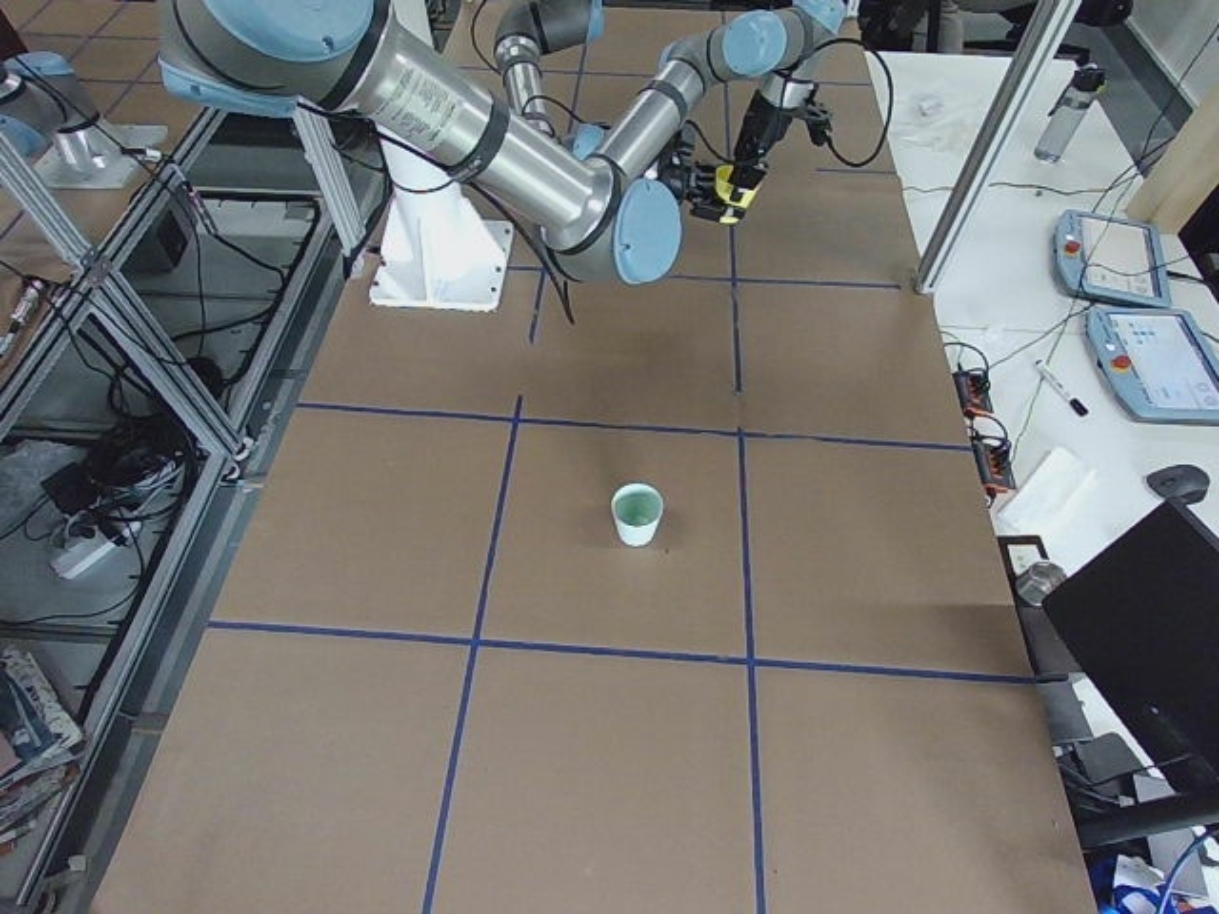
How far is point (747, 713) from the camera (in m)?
0.964
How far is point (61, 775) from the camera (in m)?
1.550
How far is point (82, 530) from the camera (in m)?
1.922
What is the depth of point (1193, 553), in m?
0.747
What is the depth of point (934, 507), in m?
1.152
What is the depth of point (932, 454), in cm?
121.6
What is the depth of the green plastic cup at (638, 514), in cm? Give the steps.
Edge pixels: (638, 482), (638, 547)
Real span ≈ 10.2 cm
Span in the image = 547 - 482 = 65 px
Focal length ≈ 700 px
Depth = focal length · real span / span in the image = 700 · 10.2 / 65 = 109.8 cm
